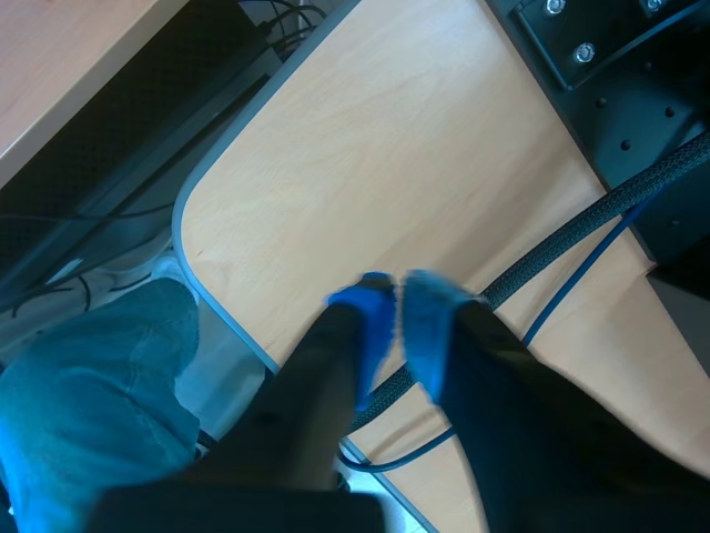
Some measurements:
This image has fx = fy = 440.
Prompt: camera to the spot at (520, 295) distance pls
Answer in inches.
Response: 11.4

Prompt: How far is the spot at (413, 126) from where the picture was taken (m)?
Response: 0.257

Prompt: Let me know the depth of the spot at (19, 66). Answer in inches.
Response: 10.0

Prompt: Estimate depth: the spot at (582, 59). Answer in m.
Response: 0.234

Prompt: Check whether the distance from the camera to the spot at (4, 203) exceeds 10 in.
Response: yes

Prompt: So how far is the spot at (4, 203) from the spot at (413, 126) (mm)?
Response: 372

